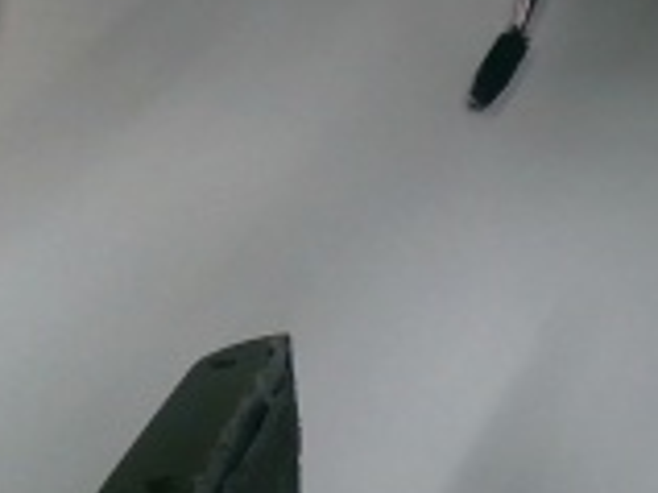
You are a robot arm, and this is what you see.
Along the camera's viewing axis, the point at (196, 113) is 214mm out.
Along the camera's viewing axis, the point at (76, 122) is 213mm out.
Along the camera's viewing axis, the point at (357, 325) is 183mm out.
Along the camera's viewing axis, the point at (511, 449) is 167mm out.
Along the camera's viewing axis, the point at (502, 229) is 196mm out.
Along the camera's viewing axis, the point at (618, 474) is 164mm out.
